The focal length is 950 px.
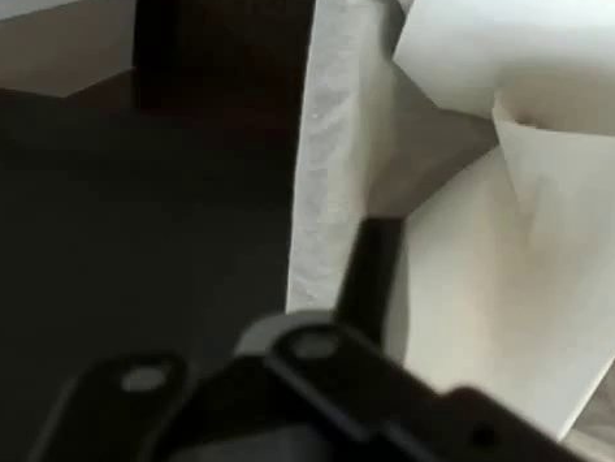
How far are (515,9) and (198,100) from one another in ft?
2.855

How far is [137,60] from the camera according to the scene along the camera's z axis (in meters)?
1.136

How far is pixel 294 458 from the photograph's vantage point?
0.118 m

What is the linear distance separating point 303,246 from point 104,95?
0.782m

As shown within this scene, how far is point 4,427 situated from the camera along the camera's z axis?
0.856 m

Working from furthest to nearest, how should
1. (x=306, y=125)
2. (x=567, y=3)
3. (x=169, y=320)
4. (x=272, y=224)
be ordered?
(x=169, y=320) > (x=272, y=224) > (x=306, y=125) > (x=567, y=3)

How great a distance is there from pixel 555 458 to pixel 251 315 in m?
0.671

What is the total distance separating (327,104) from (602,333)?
0.116 meters

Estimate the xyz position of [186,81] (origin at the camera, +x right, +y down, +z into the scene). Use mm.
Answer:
(-143, -183, 1196)

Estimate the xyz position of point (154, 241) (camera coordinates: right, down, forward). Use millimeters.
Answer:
(-112, 7, 756)

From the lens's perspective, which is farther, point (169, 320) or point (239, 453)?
point (169, 320)

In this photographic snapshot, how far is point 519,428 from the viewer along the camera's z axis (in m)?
0.093

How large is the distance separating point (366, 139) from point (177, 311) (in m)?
0.468

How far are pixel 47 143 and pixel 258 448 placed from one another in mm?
682

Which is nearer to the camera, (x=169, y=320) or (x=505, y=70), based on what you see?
(x=505, y=70)

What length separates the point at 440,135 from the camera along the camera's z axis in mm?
371

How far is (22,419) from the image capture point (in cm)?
84.7

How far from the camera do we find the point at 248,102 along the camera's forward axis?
3.783ft

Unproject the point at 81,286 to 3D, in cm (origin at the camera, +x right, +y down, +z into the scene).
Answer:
(-17.0, 4.2, 78.5)

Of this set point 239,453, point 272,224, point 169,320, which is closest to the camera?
point 239,453

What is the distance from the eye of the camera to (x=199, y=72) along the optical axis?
122.6 cm

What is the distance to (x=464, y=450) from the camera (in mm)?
90

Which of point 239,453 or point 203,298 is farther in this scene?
point 203,298
